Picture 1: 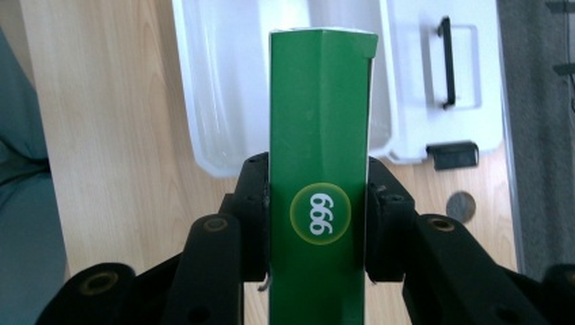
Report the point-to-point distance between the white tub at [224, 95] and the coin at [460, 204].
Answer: Around 0.361 metres
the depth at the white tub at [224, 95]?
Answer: Around 0.357 metres
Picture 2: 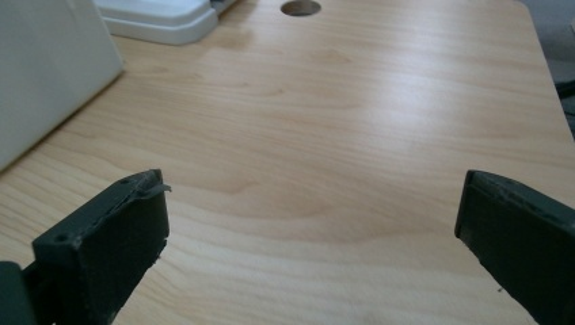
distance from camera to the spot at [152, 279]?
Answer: Around 0.153 metres
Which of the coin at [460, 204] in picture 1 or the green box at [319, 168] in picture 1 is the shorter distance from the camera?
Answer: The green box
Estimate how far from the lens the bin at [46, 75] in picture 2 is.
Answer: Around 0.210 metres
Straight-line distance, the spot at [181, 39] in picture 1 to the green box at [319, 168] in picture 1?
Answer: Around 0.196 metres
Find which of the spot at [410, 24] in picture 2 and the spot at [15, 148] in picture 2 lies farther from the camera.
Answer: The spot at [410, 24] in picture 2
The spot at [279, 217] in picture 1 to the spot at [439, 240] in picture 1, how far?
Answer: Around 0.041 metres
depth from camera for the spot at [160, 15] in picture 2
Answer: Around 0.295 metres
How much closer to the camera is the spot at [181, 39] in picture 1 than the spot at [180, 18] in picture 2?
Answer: 0.068 metres
